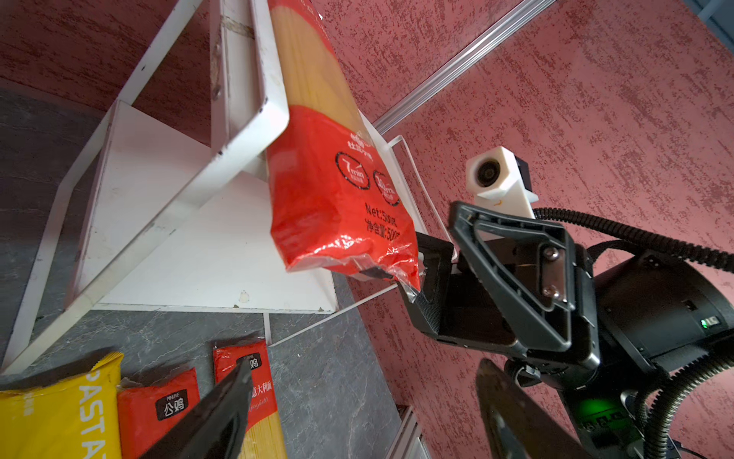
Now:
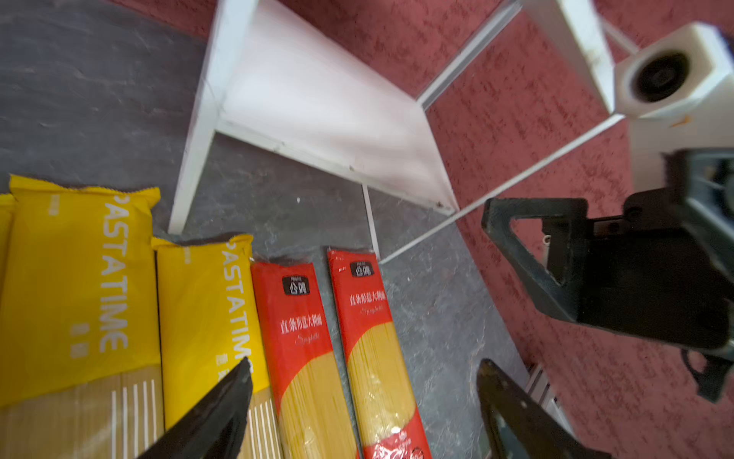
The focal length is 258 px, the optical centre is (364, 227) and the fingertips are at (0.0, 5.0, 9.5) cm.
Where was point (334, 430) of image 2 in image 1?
out of view
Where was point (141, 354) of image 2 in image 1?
out of view
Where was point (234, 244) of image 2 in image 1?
[97, 372]
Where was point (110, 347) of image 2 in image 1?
out of view
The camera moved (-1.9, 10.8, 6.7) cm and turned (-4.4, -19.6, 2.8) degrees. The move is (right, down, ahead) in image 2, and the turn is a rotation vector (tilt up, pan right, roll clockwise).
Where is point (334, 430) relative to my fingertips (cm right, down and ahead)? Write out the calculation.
Match in image 1: out of view, so can't triangulate
Depth ≈ 25.0 cm
Right of the camera ≈ -2.9 cm
Down from the camera ≈ 18.4 cm
From the fingertips = (right, down, depth) − fingertips = (-2.9, 18.4, 25.0) − (0.0, 5.0, 9.5) = (-2.9, 13.4, 15.5) cm
If I closed now, would that point be between the fingertips? no
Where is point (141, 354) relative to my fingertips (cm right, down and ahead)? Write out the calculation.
Match in image 1: out of view, so can't triangulate
Depth ≈ 19.9 cm
Right of the camera ≈ -17.3 cm
Down from the camera ≈ 9.2 cm
From the fingertips = (right, down, depth) − fingertips = (-17.3, 9.2, 19.9) − (0.0, 5.0, 9.5) = (-17.3, 4.2, 10.4) cm
If I closed now, would that point be between the fingertips? no
